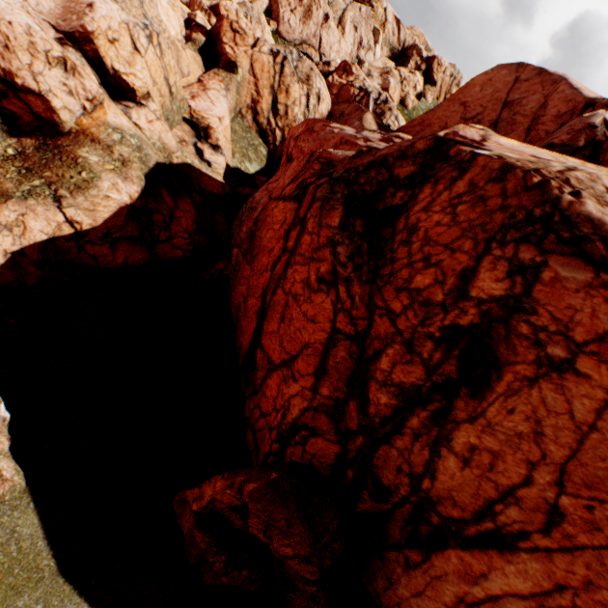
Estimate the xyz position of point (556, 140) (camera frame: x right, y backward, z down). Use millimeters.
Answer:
(14430, -17725, -9363)

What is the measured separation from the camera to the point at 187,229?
15.6 metres

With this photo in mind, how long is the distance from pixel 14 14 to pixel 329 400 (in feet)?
59.4

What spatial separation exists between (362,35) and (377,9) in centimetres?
990

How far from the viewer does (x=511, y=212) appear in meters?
7.04

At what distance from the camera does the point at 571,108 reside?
22.9 metres

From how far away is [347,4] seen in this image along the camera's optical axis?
40.4m

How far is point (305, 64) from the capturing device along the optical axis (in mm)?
28998

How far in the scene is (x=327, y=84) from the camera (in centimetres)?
3513

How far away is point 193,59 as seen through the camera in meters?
24.8

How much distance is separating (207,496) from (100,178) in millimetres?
13013

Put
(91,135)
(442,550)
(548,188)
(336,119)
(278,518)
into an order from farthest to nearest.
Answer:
(336,119) → (91,135) → (442,550) → (278,518) → (548,188)

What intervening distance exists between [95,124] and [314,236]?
12.0 meters

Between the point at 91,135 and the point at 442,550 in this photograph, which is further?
the point at 91,135

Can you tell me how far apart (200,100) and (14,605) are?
25.9 m

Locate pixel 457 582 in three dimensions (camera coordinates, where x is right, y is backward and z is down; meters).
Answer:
(4.01, -8.08, 7.27)

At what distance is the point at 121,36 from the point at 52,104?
4805 mm

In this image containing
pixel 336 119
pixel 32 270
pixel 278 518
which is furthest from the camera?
pixel 336 119

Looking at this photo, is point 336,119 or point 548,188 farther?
point 336,119

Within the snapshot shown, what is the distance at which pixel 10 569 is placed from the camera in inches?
263

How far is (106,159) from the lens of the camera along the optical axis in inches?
542

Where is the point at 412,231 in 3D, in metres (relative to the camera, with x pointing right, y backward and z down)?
(3.06, -8.72, -2.06)

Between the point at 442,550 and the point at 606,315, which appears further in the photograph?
the point at 442,550
